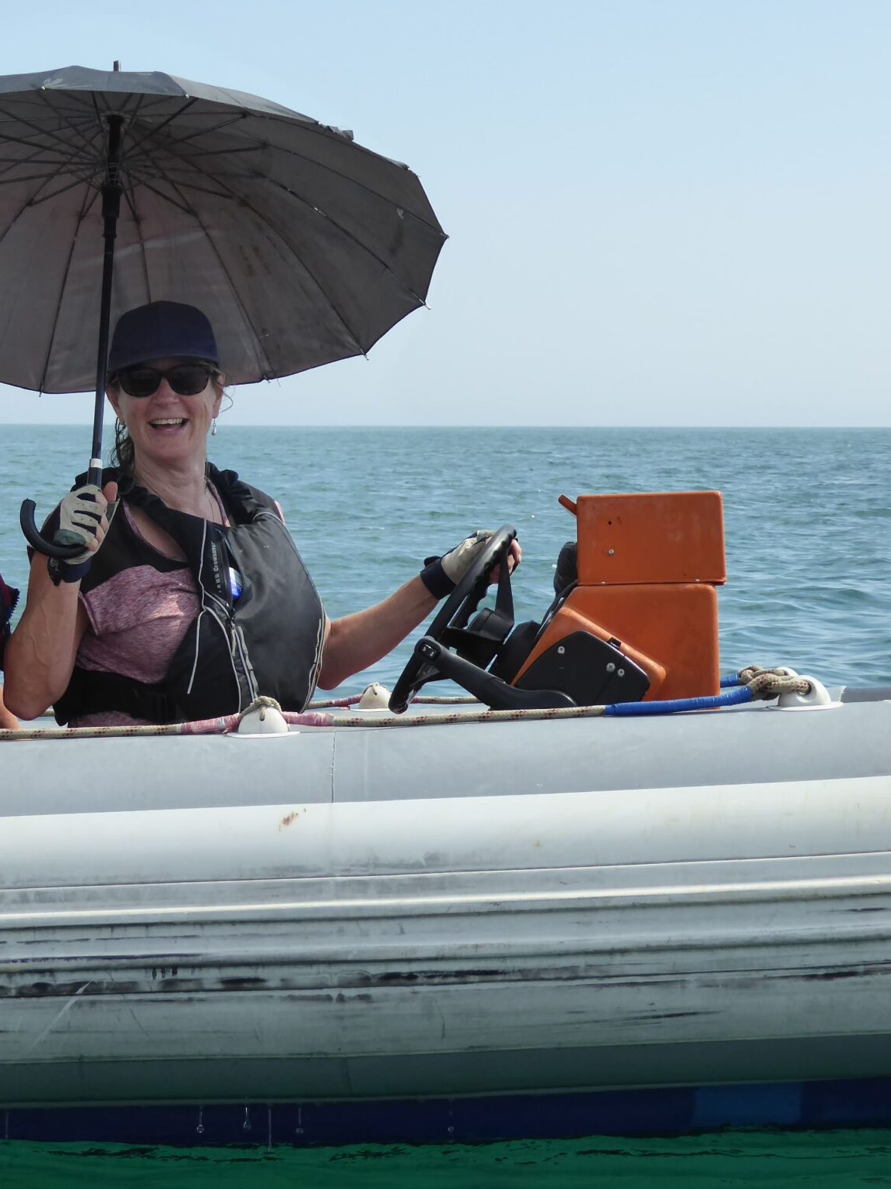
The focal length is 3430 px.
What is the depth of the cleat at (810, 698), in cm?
433.0
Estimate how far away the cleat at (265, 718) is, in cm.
433.0
